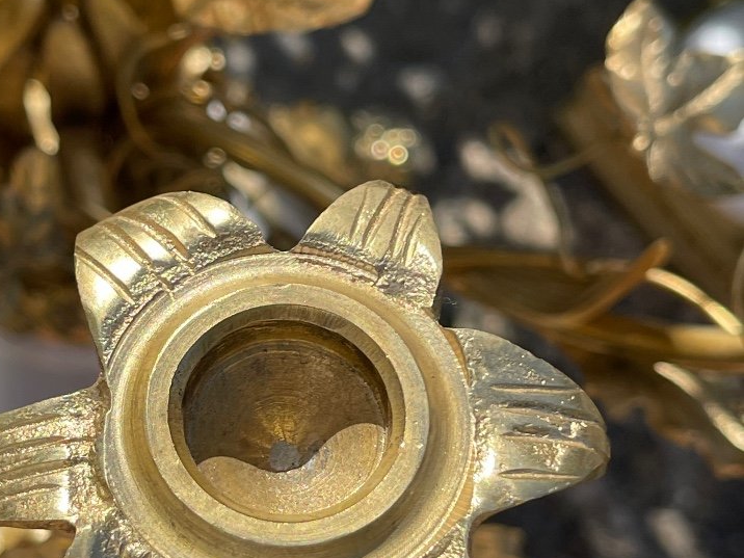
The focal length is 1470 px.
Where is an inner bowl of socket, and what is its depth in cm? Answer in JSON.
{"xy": [282, 419], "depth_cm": 16.5}
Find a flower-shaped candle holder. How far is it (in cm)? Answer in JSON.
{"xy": [275, 457], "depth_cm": 16.3}
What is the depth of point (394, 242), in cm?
16.7
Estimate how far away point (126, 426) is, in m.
0.153
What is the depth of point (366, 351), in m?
0.158
